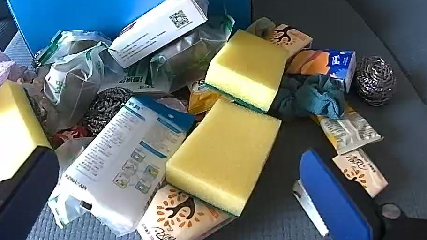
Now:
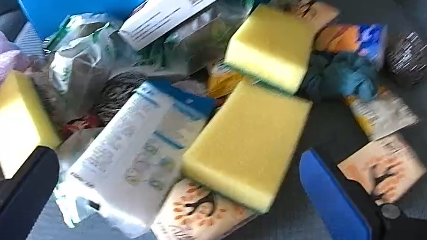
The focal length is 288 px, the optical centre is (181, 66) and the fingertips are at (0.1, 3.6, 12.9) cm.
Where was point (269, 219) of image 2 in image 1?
[243, 222]
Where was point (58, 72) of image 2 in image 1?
[52, 85]
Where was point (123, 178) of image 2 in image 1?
[112, 181]
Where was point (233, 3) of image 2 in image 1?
[215, 27]
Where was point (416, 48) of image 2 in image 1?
[383, 72]
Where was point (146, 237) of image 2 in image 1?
[131, 236]
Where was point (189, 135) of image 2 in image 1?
[171, 146]
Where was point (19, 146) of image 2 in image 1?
[11, 153]
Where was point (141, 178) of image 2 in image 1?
[129, 183]
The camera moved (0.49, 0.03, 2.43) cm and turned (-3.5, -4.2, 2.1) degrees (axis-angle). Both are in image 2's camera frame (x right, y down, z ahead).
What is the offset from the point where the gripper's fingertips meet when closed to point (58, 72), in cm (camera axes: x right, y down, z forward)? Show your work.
In image 1: (52, 85)
Lens distortion: too large to triangulate
Estimated depth ≈ 22.4 cm
Right of the camera ≈ -10.2 cm
Down from the camera ≈ 0.5 cm
From the fingertips = (right, down, depth) - fingertips = (-10.2, 0.5, 22.4) - (0.1, 3.6, 12.9) = (-10.3, -3.1, 9.5) cm
Between the fingers? no
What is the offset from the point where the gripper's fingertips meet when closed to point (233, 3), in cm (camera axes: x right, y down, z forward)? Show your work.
In image 1: (215, 27)
Lens distortion: small
Corrected for the turn = (215, 27) rotated by (3.5, 4.2, -2.1) degrees = (235, 7)
Parallax in y = 7 - 3 = 4 px, too small to triangulate
Estimated depth ≈ 25.2 cm
Right of the camera ≈ 4.7 cm
Down from the camera ≈ -5.7 cm
From the fingertips = (right, down, depth) - fingertips = (4.7, -5.7, 25.2) - (0.1, 3.6, 12.9) = (4.6, -9.3, 12.3) cm
Between the fingers? no
